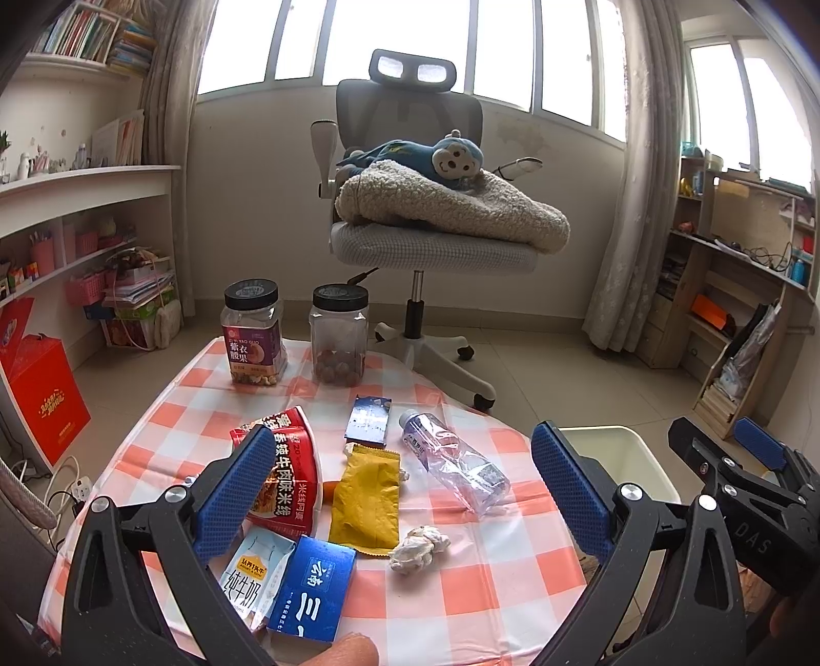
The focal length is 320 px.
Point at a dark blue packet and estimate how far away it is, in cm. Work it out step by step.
Position in the image: (368, 419)
Edges: (349, 418), (388, 423)
Size in the image = √((388 - 349)² + (423 - 418)²) = 39 px
Real size ≈ 5.7 cm
Distance = focal length × real size / size in the image = 320 × 5.7 / 39 = 46.8 cm
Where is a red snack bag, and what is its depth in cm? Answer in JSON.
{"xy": [287, 474], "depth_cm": 27.0}
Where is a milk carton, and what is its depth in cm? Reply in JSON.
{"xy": [251, 571], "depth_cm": 20.7}
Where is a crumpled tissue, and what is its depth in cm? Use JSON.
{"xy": [419, 548], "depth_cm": 24.9}
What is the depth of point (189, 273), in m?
1.170
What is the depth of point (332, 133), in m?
0.603
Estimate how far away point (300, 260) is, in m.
1.290
